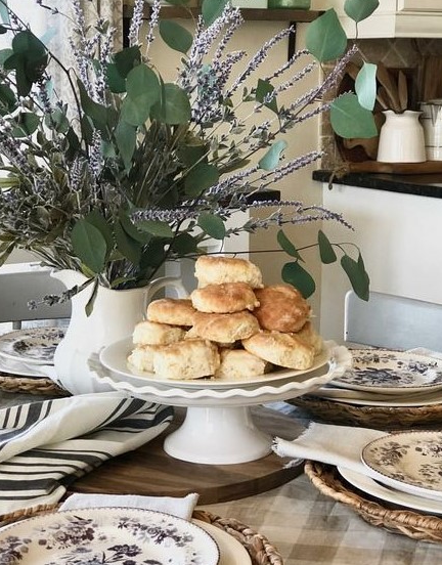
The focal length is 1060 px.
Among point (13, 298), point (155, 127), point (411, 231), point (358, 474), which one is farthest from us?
point (411, 231)

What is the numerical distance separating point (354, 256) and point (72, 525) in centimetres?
249

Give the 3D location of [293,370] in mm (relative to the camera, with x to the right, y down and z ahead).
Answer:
(84, 102, 1247)

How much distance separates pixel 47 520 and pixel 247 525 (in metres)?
0.22

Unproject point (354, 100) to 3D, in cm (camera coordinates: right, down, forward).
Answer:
(15, -21, 123)

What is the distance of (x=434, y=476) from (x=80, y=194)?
21.0 inches

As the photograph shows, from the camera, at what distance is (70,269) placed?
1.42 m

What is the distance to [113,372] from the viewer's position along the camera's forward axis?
1266 millimetres

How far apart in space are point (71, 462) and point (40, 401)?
0.26m

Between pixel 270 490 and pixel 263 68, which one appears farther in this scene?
pixel 263 68

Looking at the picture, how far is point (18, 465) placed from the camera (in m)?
1.20

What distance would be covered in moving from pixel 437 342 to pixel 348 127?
81 cm

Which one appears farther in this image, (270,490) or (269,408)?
(269,408)

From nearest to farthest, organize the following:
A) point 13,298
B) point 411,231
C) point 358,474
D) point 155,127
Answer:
point 358,474
point 155,127
point 13,298
point 411,231

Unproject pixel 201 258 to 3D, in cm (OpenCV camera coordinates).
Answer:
(-2, -3, 132)

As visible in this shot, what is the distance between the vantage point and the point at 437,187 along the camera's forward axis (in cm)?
317

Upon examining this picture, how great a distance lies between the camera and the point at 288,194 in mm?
3614

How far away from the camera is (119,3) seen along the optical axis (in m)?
3.09

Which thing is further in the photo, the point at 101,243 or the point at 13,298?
the point at 13,298

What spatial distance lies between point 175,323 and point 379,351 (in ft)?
1.78

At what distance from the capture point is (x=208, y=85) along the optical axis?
1332mm

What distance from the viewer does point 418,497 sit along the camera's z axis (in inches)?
43.5

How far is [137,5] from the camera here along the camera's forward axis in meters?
1.31
